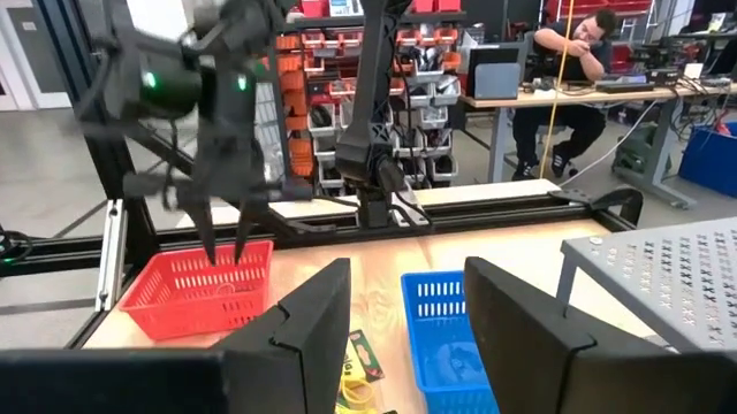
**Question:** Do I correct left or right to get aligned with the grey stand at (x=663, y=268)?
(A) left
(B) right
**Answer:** (B)

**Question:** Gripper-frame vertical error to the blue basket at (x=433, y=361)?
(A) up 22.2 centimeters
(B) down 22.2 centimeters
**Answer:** (B)

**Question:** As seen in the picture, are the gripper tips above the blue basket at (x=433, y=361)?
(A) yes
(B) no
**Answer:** (A)

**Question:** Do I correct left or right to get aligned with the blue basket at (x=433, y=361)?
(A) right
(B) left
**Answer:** (A)

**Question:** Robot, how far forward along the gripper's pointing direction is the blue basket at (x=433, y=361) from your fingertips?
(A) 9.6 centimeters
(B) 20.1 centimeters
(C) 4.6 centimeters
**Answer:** (B)

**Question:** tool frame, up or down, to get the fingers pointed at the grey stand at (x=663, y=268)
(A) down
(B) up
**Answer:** (A)

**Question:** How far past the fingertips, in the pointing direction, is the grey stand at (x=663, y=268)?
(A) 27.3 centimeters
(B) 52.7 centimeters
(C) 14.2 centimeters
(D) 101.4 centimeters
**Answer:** (C)

